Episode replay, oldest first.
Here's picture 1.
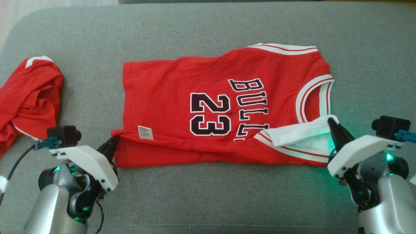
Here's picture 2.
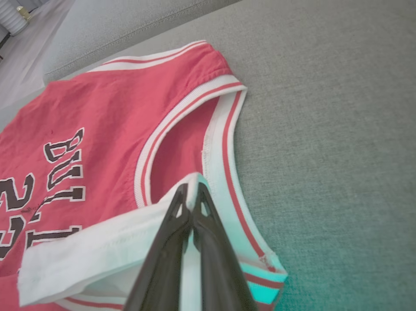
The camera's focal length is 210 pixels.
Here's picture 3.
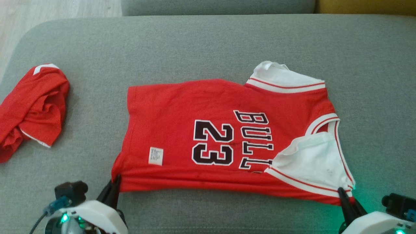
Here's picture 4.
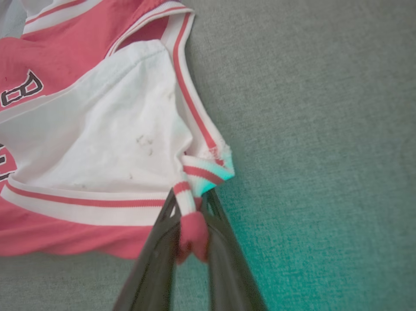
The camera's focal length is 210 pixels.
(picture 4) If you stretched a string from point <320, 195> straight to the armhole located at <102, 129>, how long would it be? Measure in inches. 5.1
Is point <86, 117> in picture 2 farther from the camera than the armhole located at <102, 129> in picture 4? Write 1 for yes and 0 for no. 1
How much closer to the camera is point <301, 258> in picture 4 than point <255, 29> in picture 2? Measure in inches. 5.3
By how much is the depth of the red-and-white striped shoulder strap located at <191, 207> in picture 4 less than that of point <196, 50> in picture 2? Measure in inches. 4.9
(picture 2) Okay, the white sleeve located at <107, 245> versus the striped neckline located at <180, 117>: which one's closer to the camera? white sleeve
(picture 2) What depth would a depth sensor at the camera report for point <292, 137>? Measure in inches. 6.0
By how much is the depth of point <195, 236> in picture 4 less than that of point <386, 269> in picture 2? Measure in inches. 1.2
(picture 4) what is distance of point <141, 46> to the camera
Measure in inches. 5.6
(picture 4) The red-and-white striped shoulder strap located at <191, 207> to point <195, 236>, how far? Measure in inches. 0.5
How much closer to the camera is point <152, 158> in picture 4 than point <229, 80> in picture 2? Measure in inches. 2.5
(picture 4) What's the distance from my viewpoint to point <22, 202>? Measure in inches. 5.0
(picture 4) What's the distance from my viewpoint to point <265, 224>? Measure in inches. 4.3
